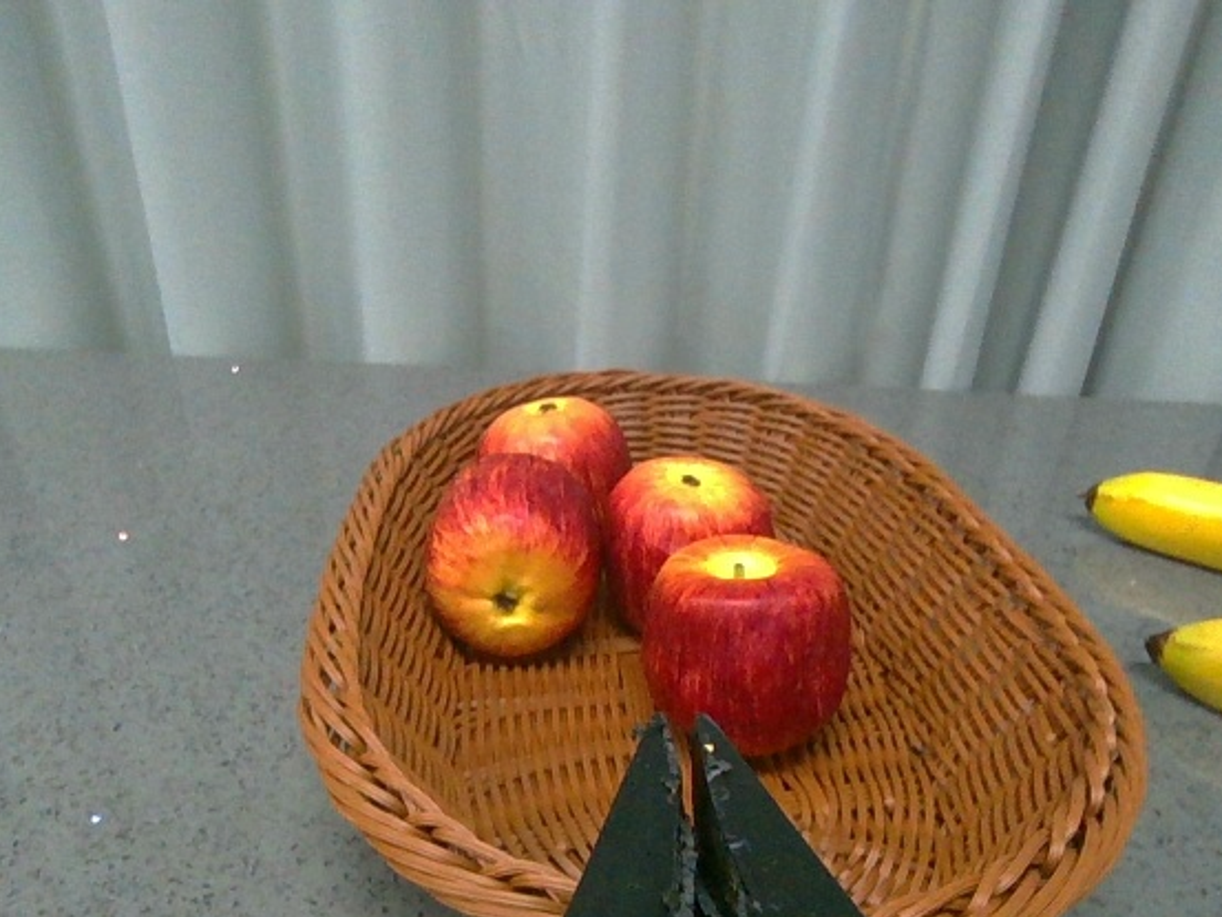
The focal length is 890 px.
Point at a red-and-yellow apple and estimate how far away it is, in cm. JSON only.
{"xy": [748, 639], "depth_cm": 26.0}
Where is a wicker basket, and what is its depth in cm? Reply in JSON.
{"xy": [968, 794], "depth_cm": 26.6}
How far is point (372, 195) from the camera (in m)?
0.608
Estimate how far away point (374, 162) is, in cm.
59.6
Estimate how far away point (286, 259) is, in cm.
66.0
